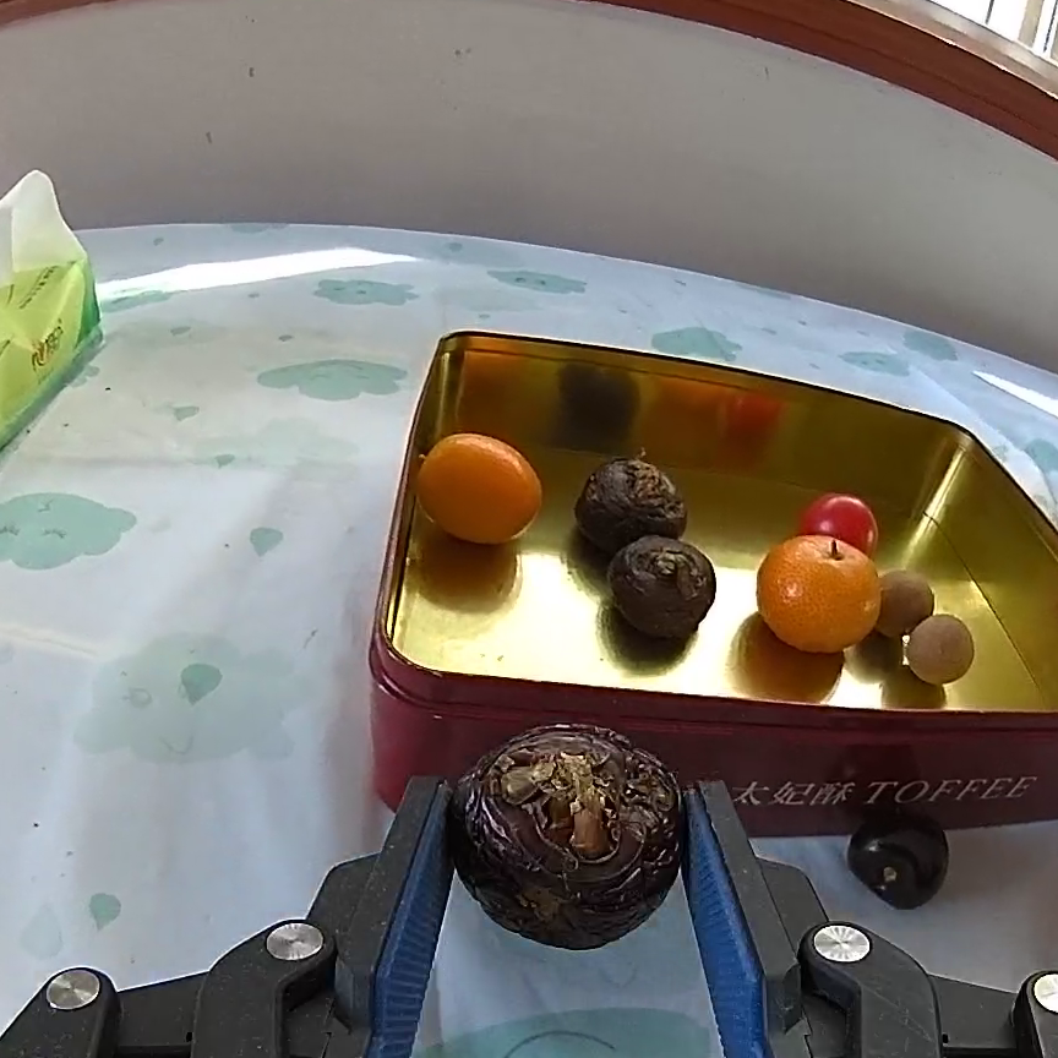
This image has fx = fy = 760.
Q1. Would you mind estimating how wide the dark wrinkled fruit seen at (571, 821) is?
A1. 3.5 centimeters

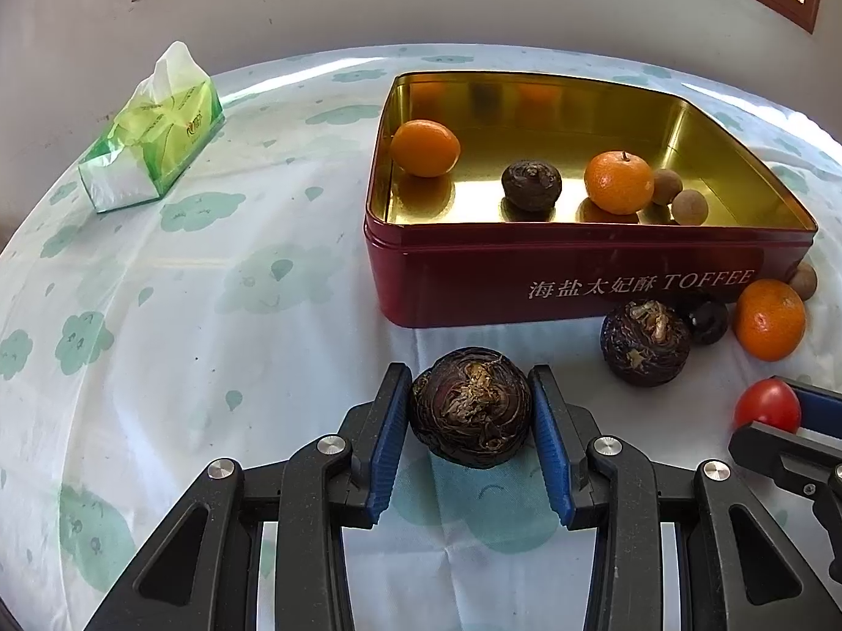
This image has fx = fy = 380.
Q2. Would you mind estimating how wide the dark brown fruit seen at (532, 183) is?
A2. 3.2 centimeters

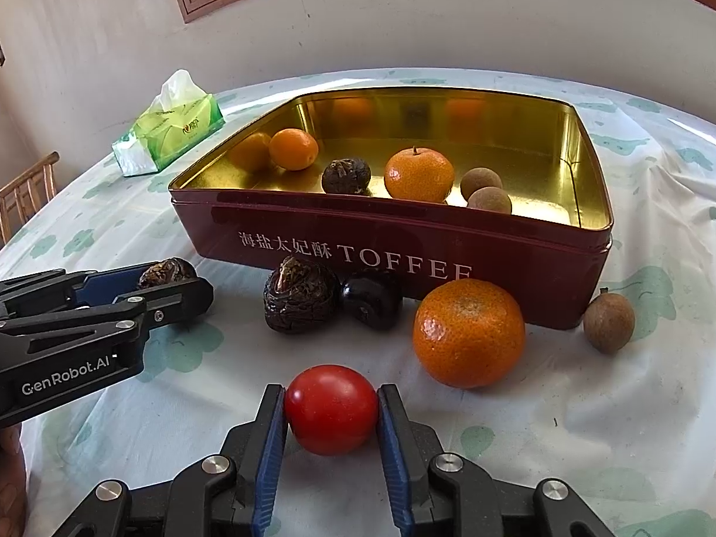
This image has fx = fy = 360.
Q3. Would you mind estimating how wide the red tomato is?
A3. 2.8 centimeters

